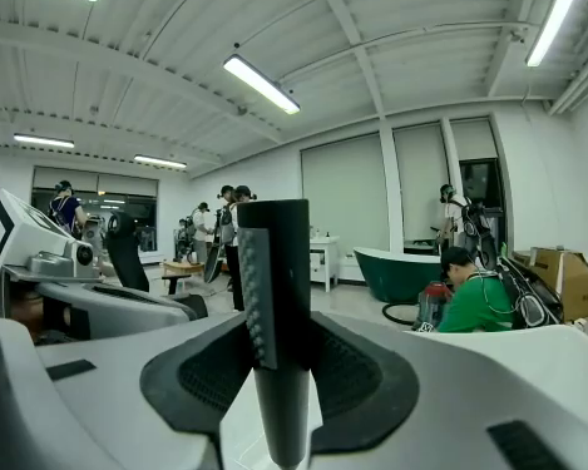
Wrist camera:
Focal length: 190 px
Now determine: pixel [295, 153] or pixel [326, 94], which is farther from the camera? -> pixel [295, 153]
Pixel [153, 139]: less than 100 centimeters from camera? (yes/no) -> no
Seen from the camera, which is farther off, pixel [327, 79] or pixel [280, 186]? -> pixel [280, 186]
how far away is pixel [357, 303] from the camera in this shot
Use cm. -> 240 centimeters
What's the distance to pixel [134, 227] from the camera position? Use cm. -> 116 centimeters
What's the 3D distance pixel [153, 139] to pixel [134, 227]? Use cm. -> 310 centimeters
